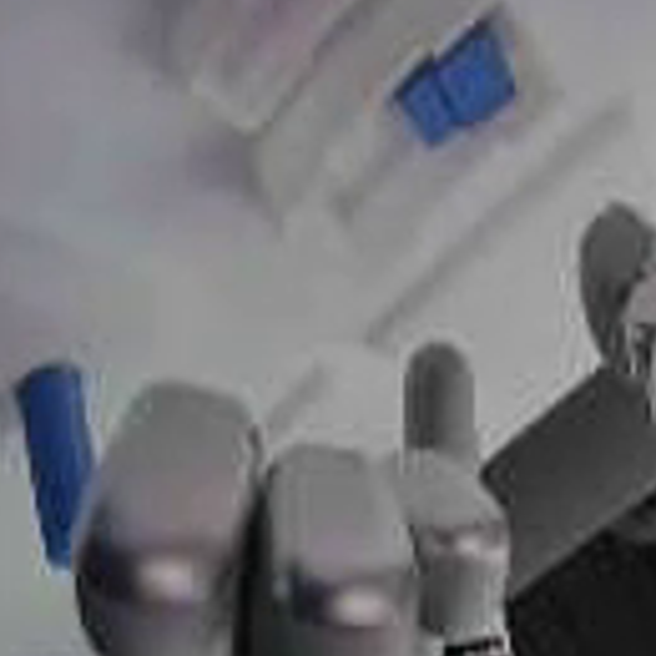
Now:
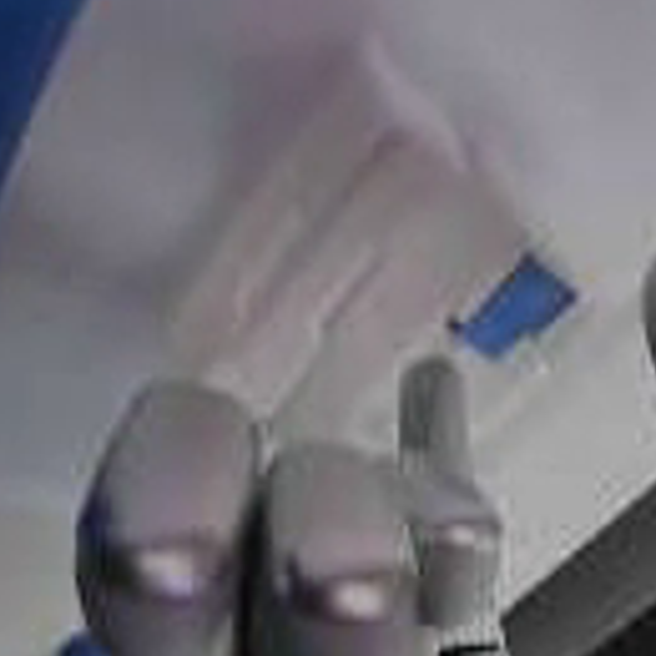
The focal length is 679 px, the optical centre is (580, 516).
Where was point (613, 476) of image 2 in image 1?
[555, 339]
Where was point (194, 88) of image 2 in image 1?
out of view
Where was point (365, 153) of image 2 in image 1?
out of view
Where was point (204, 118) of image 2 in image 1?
out of view
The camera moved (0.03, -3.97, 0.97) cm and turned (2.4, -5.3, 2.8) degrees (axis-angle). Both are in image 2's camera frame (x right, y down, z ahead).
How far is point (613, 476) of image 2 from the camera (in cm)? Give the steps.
Match in image 1: (555, 339)
Lens distortion: too large to triangulate
Depth by eye ~ 31.4 cm
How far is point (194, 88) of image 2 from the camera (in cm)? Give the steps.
Match in image 1: out of view, so can't triangulate
Depth by eye ~ 8.2 cm
